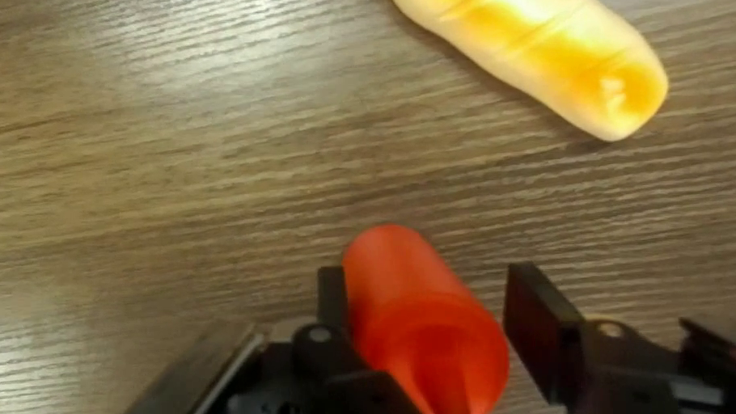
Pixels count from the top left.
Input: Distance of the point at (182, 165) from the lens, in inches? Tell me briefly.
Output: The range from the camera to the point at (182, 165) is 8.7in.
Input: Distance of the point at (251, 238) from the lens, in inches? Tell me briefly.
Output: The range from the camera to the point at (251, 238) is 8.7in.
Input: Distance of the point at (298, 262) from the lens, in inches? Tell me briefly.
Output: The range from the camera to the point at (298, 262) is 8.8in.
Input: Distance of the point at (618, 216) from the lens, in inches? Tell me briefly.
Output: The range from the camera to the point at (618, 216) is 8.5in.
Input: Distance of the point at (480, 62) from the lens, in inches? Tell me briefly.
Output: The range from the camera to the point at (480, 62) is 7.9in.
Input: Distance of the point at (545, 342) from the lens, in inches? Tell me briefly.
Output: The range from the camera to the point at (545, 342) is 5.6in.
